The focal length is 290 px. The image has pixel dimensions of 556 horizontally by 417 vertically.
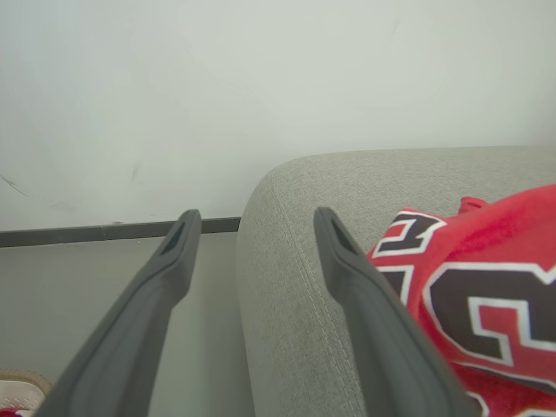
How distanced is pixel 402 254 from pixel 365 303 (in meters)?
0.064

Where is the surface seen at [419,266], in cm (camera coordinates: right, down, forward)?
(5.8, 2.4, 12.4)

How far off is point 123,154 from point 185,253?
0.634m

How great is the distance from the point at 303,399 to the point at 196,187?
58.4 cm

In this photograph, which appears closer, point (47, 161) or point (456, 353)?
point (456, 353)

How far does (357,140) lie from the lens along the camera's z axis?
0.735 meters

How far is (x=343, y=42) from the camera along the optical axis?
0.597m

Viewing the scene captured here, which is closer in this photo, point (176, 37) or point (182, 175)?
point (176, 37)

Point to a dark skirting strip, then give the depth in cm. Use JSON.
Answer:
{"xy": [44, 234], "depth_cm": 67.1}

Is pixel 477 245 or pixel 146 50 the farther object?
pixel 146 50

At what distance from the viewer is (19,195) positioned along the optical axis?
604 mm

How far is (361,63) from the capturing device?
629 millimetres

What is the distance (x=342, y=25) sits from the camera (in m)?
0.578

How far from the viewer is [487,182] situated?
33.9cm

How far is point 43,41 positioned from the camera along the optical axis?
1.533ft

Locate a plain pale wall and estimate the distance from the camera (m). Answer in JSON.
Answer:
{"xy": [103, 87], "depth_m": 0.533}

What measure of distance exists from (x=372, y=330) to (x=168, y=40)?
0.607m

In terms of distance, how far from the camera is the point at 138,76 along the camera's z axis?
539mm

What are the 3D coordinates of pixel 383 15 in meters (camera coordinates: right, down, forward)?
(0.198, -0.365, 0.584)
